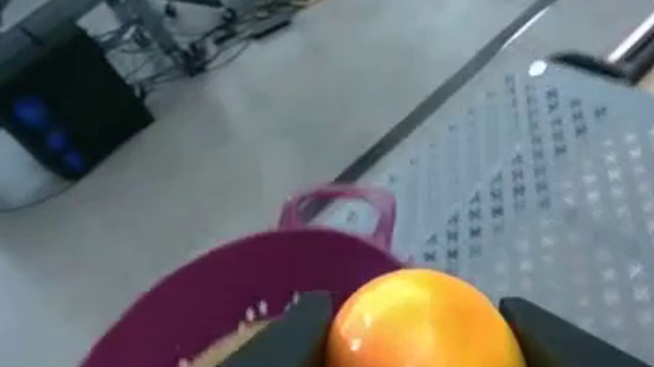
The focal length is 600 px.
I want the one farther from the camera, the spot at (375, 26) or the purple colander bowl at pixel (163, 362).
The spot at (375, 26).
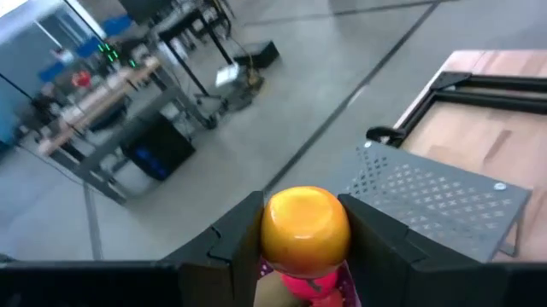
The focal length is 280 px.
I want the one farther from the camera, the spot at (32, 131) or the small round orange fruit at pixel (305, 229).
The spot at (32, 131).
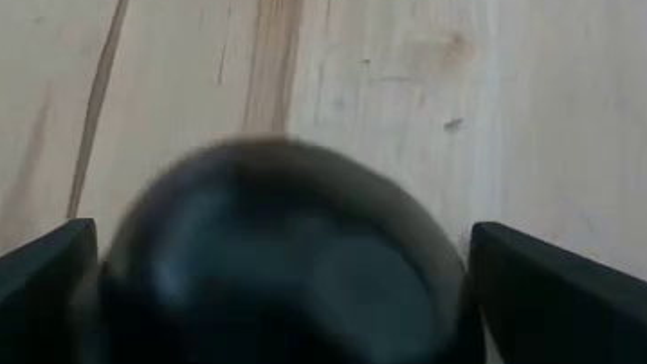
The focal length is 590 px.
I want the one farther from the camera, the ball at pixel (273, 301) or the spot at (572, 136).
The spot at (572, 136).
